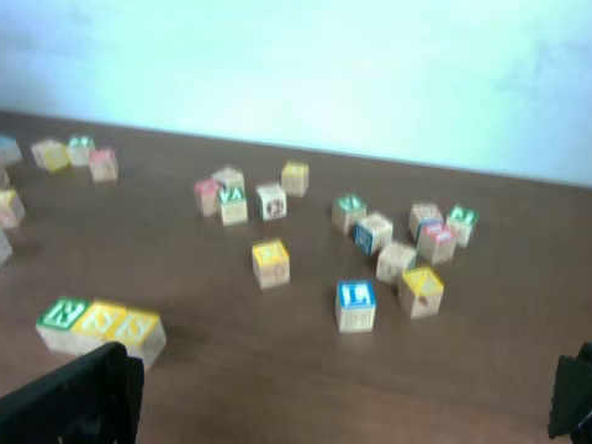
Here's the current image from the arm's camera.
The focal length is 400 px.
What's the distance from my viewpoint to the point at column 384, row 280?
16.0 inches
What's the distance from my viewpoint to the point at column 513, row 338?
13.5 inches
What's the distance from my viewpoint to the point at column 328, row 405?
11.8 inches
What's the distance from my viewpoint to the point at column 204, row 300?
15.3 inches
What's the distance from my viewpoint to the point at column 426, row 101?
22.4 inches
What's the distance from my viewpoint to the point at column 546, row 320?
14.1 inches
